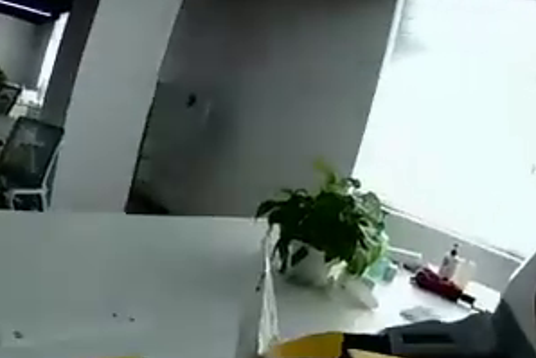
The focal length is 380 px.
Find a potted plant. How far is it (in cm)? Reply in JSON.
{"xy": [331, 227], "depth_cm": 105.7}
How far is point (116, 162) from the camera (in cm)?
307.3
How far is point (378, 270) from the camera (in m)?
1.365
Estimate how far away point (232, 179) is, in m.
3.316
